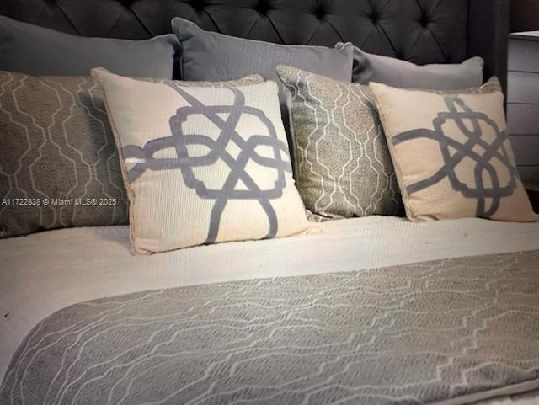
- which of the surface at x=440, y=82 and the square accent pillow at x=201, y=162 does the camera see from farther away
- The surface at x=440, y=82.
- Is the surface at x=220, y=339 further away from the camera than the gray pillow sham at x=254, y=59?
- No.
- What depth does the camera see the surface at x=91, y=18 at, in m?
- 3.20 m.
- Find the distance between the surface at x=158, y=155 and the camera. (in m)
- 2.61 m.
